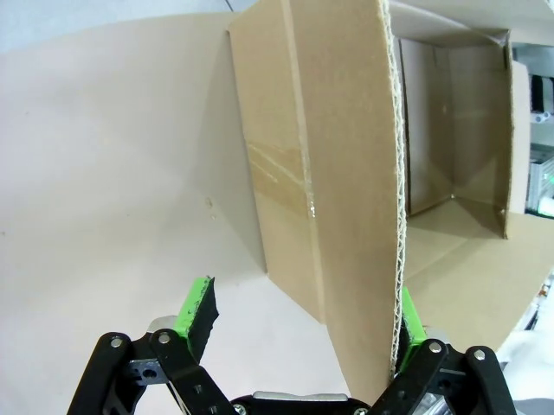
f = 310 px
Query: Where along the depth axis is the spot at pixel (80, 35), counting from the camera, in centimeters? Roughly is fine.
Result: about 19 cm
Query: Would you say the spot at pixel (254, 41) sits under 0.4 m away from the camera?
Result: yes
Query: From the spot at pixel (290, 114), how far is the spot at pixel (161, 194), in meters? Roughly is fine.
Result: about 0.15 m
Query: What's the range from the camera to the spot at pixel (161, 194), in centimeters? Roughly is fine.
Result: about 26 cm
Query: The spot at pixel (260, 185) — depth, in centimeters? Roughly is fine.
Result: about 27 cm
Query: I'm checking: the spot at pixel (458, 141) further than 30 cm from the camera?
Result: yes
